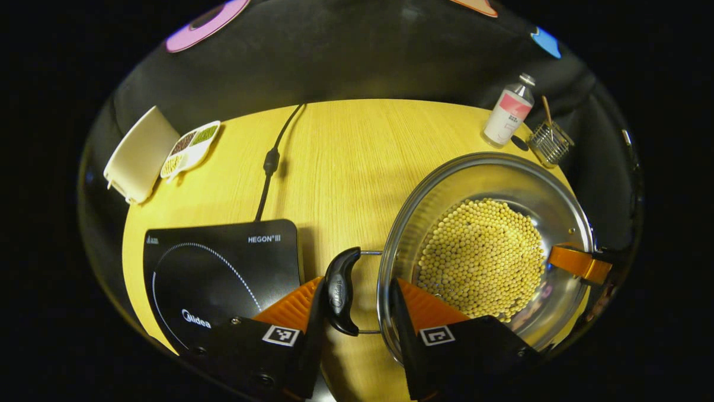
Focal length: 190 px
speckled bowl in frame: false
the spot at <460, 287> observed depth (cm): 15.5
light wooden round table pixel: <348, 158>
the spot at <251, 144> camera distance (cm): 29.1
the wide round stainless-steel pot @ <514, 181> depth value (cm): 16.2
pixel of the flat black induction cooktop: <218, 264>
the black handle depth from viewpoint (cm): 12.6
